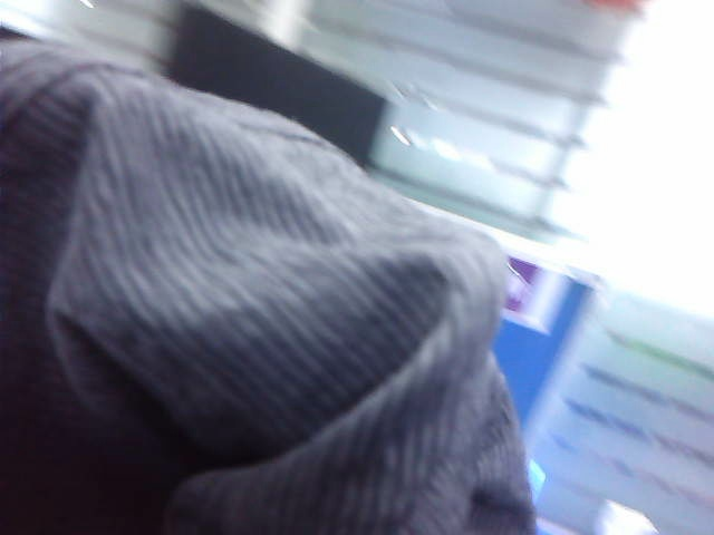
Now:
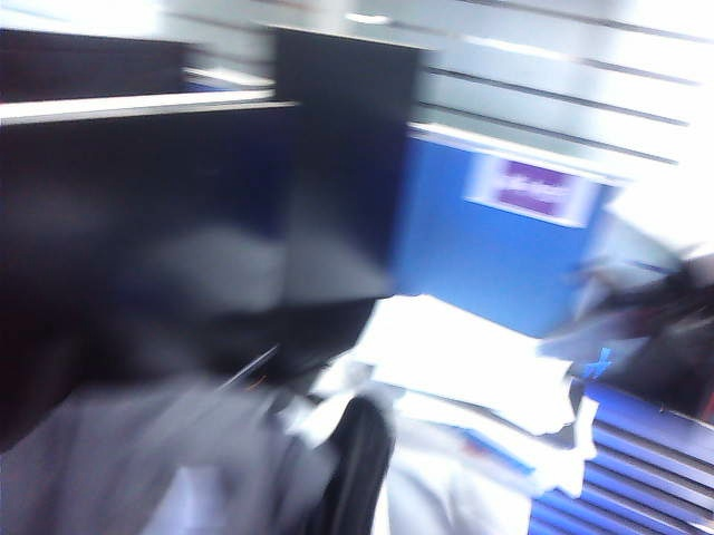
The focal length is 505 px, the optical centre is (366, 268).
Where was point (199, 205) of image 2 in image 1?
out of view
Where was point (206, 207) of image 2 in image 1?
out of view
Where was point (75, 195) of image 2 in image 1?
out of view
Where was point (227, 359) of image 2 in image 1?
out of view
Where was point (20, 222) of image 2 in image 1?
out of view
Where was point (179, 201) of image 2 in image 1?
out of view
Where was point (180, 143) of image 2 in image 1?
out of view
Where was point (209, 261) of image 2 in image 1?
out of view
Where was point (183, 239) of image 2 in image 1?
out of view
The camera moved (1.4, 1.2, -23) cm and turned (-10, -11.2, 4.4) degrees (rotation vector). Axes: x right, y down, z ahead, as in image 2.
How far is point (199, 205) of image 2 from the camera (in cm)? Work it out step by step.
In image 1: out of view, so can't triangulate
Depth by eye ≈ 48.7 cm
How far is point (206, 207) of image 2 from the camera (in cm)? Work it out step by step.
In image 1: out of view, so can't triangulate
Depth by eye ≈ 49.9 cm
